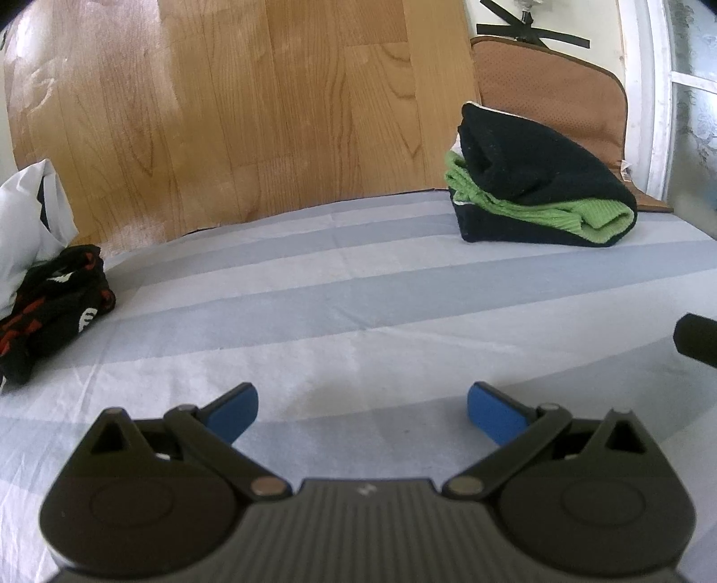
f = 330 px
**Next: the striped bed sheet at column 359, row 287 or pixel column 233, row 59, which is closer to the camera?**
the striped bed sheet at column 359, row 287

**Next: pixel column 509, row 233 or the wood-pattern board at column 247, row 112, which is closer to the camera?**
pixel column 509, row 233

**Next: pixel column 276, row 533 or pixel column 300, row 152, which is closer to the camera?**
pixel column 276, row 533

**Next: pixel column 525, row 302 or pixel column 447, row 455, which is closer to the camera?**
pixel column 447, row 455

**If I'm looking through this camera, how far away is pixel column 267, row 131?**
407 mm

